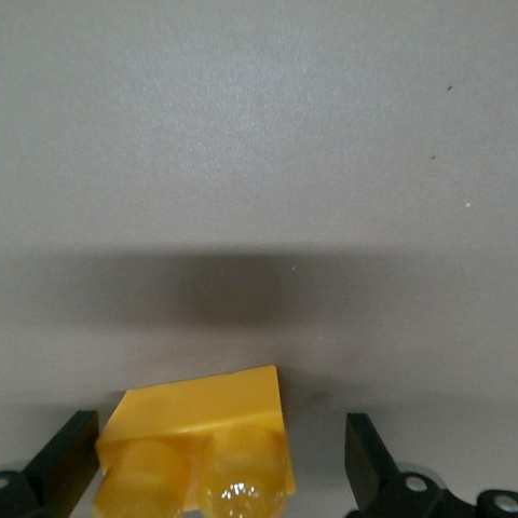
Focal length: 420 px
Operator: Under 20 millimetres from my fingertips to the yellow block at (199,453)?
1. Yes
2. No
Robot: 2
